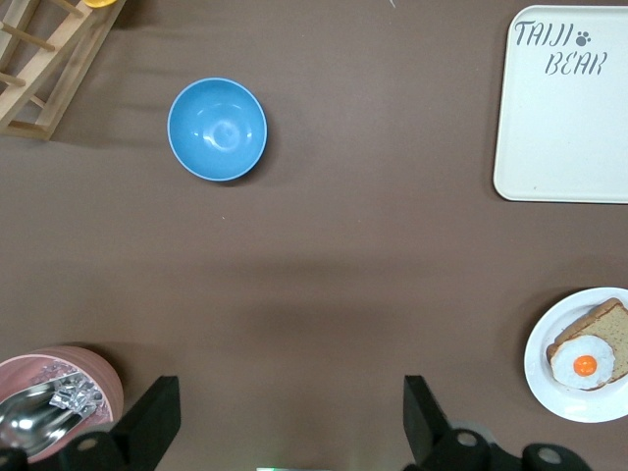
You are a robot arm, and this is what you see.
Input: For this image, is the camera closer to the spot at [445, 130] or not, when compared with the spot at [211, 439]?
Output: Yes.
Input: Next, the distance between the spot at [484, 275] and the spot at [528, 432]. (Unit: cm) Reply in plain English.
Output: The actual distance between the spot at [484, 275] and the spot at [528, 432] is close to 28.6 centimeters.
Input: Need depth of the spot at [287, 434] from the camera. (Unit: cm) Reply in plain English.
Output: The camera sees the spot at [287, 434] at a depth of 63.7 centimeters.
